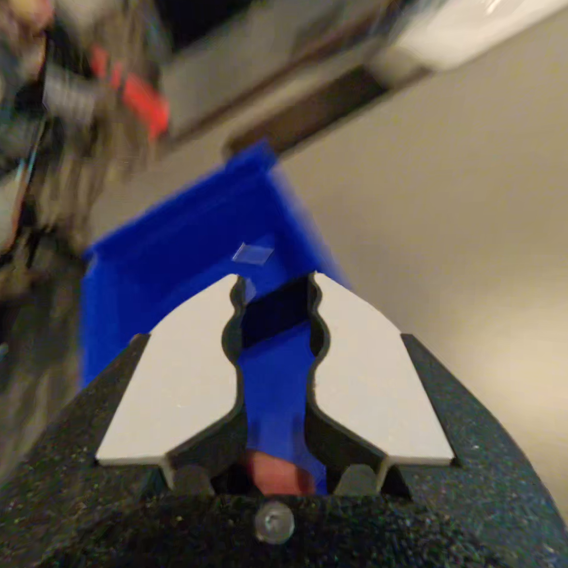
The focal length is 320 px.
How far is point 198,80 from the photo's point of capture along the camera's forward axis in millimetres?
1796

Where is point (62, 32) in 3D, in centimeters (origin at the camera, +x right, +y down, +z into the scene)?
(-293.8, -330.8, 443.2)

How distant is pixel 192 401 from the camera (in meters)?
0.072

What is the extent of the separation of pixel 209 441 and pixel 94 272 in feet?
1.037

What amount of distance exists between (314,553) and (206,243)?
1.162 ft

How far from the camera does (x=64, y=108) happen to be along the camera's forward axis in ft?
11.374

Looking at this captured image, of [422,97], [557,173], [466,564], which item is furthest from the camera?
[422,97]

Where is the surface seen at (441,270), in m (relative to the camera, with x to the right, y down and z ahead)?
(0.143, -0.012, 0.296)

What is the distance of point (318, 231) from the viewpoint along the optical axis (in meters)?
0.372

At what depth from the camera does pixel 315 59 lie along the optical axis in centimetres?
148.7

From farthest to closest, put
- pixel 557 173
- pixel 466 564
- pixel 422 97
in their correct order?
pixel 422 97, pixel 557 173, pixel 466 564

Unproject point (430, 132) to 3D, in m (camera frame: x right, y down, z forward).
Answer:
(0.168, -0.172, 0.385)

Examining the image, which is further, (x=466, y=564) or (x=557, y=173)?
(x=557, y=173)

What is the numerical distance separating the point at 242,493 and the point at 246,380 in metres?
0.096

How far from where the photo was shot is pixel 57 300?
92.26 inches

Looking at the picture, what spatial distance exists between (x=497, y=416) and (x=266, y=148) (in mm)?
428

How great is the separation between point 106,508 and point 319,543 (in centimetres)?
3.6

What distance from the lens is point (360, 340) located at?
3.69 inches

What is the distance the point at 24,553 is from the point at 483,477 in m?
0.079

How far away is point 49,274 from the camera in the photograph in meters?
2.558

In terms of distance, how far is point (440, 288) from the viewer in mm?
288

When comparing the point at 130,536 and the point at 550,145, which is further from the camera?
the point at 550,145
